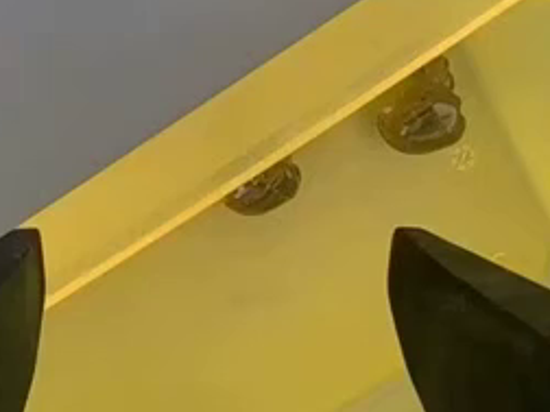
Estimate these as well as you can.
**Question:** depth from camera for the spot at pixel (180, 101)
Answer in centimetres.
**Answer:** Approximately 18.6 cm

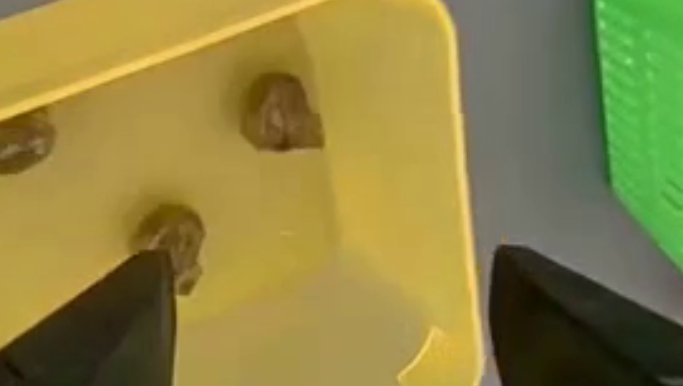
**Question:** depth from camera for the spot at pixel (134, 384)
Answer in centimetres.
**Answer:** Approximately 8.1 cm

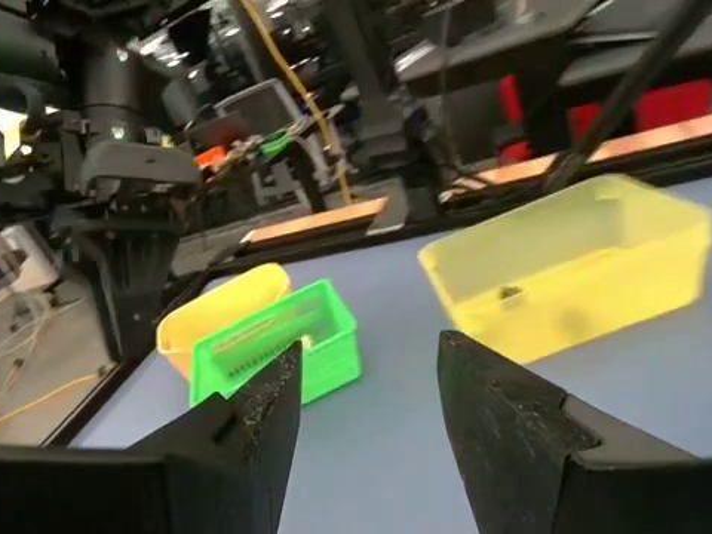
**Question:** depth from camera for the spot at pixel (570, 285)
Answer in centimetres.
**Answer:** Approximately 34.2 cm

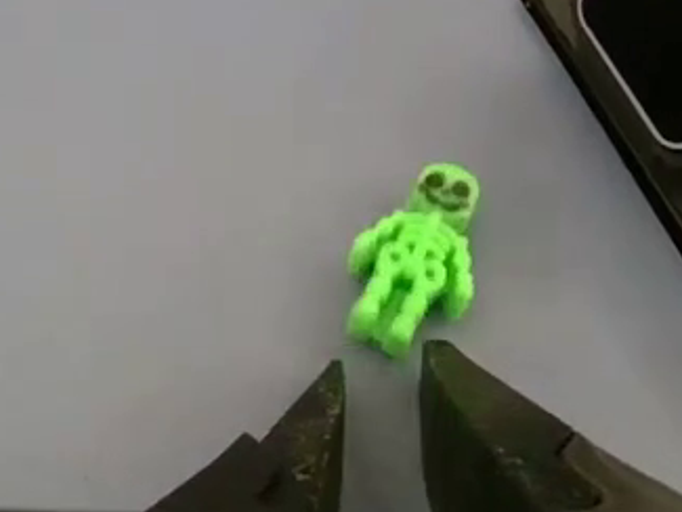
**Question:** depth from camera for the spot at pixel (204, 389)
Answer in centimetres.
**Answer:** Approximately 10.7 cm

